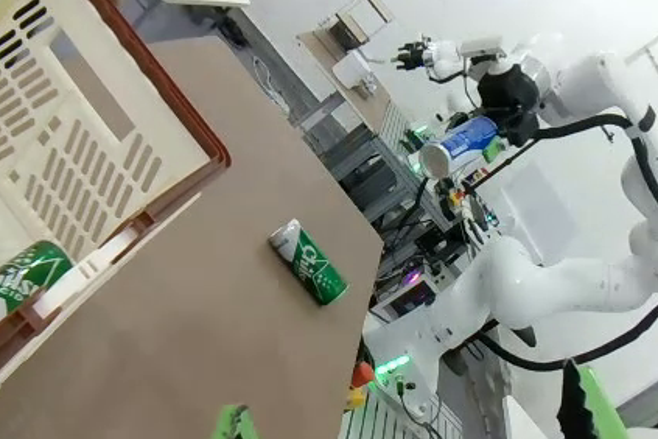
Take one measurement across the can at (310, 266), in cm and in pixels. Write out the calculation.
True size ≈ 13.8 cm
Edge pixels: (280, 227), (337, 300)
Apparent size = √((337 - 280)² + (300 - 227)²) = 93 px
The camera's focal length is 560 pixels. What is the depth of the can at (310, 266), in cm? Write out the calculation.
Depth = focal length × true size / apparent size = 560 × 13.8 / 93 = 83.1 cm
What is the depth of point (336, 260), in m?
0.99
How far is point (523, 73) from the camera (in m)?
0.82
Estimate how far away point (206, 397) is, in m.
0.53
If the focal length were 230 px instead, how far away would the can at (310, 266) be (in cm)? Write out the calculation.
Depth = focal length × true size / apparent size = 230 × 13.8 / 93 = 34.1 cm
